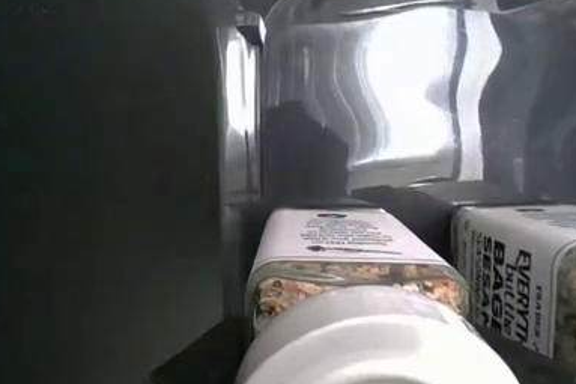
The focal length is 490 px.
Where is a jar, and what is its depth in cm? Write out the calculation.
Position in the image: (334, 249)
Endpoints: (251, 273), (435, 254)
Size in pixels = √((435 − 251)² + (273 − 254)²) = 185 px
True size ≈ 3.7 cm
Distance = focal length × true size ÷ size in pixels = 490 × 3.7 ÷ 185 = 9.8 cm
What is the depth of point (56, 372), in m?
0.185
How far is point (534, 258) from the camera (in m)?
0.112
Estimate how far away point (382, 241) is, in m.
0.109
